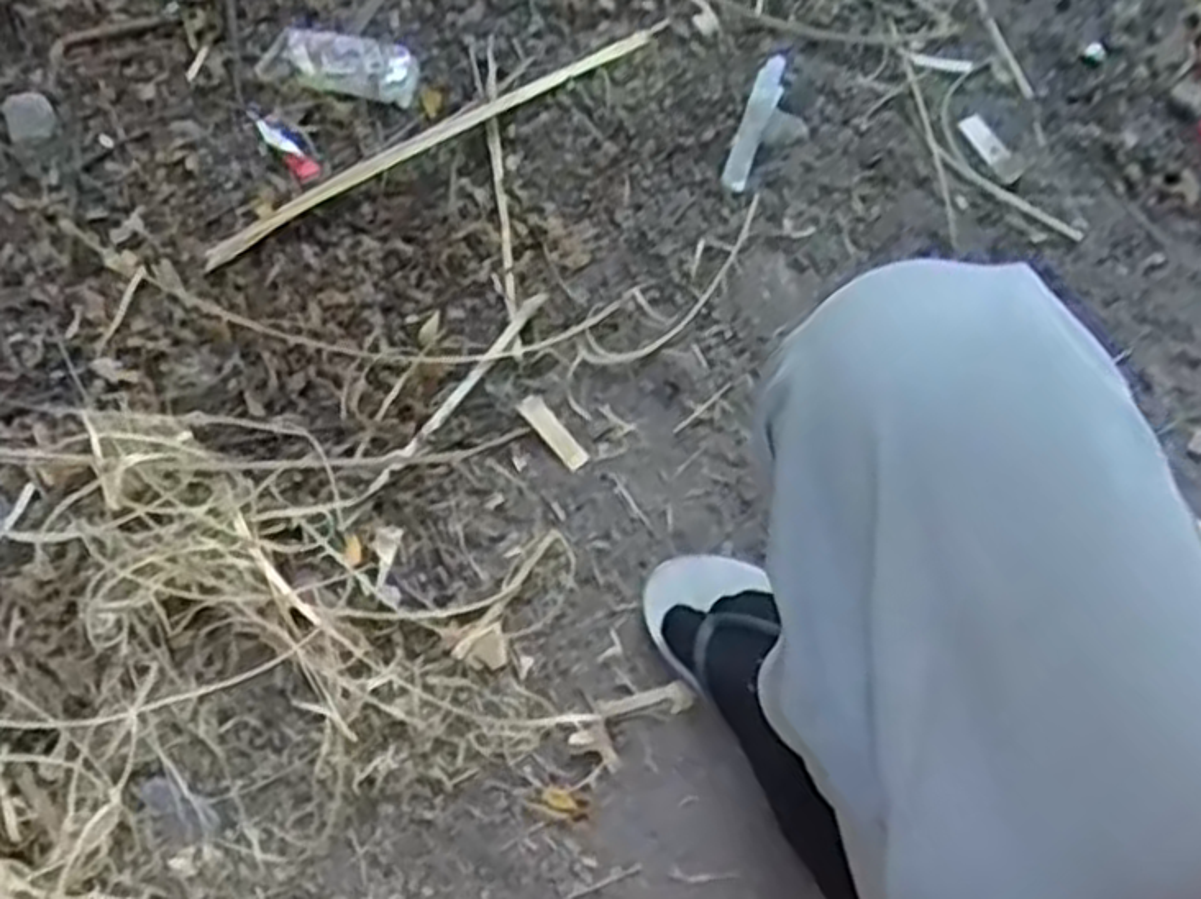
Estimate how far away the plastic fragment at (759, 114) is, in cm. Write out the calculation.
Opposite edges: (789, 52), (736, 193)
Physical span ≈ 13.4 cm
Span in pixels = √((789 - 736)² + (193 - 52)²) = 151 px
Focal length ≈ 1140 px
Depth = focal length · physical span / span in pixels = 1140 · 13.4 / 151 = 101.2 cm
